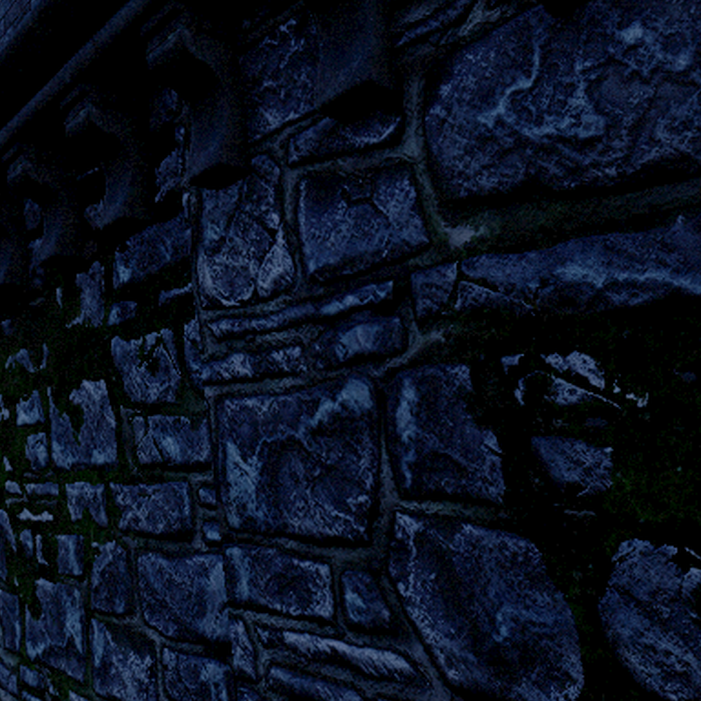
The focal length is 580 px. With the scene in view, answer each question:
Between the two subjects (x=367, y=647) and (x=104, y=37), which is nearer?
(x=367, y=647)

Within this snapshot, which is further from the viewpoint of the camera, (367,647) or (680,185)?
(367,647)

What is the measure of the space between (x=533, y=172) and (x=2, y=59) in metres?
3.75

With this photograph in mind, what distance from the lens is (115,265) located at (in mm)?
4143

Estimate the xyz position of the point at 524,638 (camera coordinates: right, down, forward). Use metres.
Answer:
(0.66, 1.09, 2.23)

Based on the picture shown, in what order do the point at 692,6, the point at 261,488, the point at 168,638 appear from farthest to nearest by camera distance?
1. the point at 168,638
2. the point at 261,488
3. the point at 692,6

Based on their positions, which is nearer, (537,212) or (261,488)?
(537,212)

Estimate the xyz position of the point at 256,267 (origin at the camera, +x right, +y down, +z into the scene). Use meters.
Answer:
(-0.51, -0.45, 3.16)

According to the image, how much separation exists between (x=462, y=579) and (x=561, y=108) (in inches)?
73.1

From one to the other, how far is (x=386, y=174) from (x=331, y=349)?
85 cm

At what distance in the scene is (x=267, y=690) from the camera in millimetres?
3240

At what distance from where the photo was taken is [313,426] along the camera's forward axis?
2.93 m

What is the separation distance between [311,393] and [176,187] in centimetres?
167

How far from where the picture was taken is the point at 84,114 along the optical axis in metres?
3.59

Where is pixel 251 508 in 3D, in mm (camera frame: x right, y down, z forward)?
(-548, 871, 3273)

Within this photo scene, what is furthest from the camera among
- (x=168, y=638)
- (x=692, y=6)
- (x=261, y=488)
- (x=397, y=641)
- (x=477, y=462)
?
(x=168, y=638)

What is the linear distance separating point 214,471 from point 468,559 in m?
1.69

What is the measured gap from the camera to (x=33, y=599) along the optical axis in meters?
5.30

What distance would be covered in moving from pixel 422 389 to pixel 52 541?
404 centimetres

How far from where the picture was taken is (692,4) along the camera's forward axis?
1.77m

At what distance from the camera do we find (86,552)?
15.1ft

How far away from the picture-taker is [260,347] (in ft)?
10.4

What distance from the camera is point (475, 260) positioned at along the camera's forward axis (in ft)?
7.53
